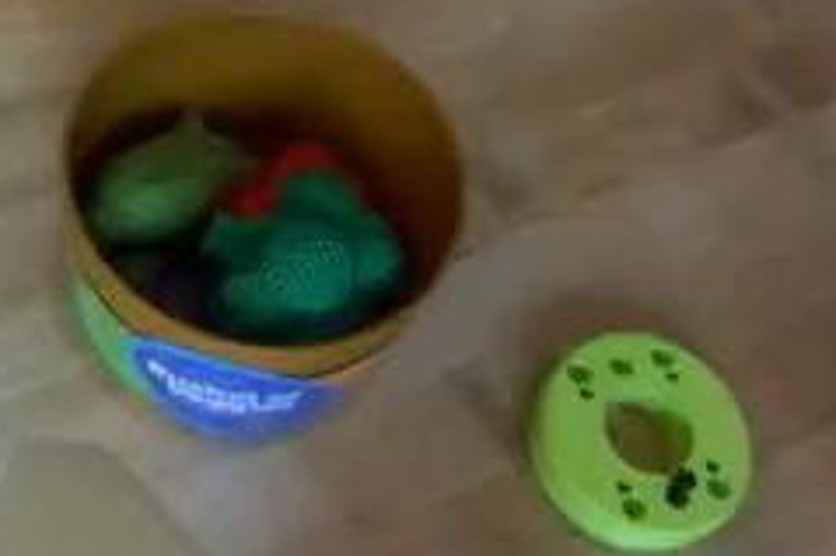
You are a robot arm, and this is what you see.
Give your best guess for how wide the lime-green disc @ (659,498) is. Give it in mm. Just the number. 88
